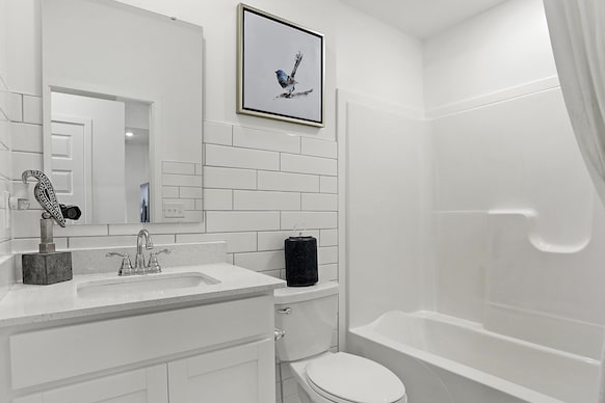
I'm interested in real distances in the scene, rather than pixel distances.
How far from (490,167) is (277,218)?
1382 millimetres

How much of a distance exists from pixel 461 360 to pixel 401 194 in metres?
1.11

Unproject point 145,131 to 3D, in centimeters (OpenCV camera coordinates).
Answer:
(-67, -30, 158)

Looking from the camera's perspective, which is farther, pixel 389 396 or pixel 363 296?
pixel 363 296

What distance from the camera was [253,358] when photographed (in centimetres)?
122

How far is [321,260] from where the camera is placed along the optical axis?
83.3 inches

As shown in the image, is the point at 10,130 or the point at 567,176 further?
the point at 567,176

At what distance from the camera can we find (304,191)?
81.3 inches

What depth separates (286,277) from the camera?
1.91m

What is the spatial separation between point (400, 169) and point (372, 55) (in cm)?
78

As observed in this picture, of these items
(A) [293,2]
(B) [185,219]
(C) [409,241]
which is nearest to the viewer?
(B) [185,219]

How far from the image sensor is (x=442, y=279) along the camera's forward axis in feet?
8.34

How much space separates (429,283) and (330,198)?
1054 millimetres

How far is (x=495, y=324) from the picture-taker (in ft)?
7.20

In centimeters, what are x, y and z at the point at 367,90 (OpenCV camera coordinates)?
(42, -72, 239)

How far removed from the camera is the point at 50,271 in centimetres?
123

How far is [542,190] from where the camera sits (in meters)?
2.04

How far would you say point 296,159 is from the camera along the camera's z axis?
204 centimetres

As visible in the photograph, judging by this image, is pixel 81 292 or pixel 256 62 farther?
pixel 256 62

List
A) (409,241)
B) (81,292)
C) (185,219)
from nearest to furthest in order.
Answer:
1. (81,292)
2. (185,219)
3. (409,241)

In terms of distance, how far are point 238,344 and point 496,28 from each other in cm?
239

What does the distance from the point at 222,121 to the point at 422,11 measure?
1.54 meters

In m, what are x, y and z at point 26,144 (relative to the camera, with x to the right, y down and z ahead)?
(-1.01, -0.21, 1.35)
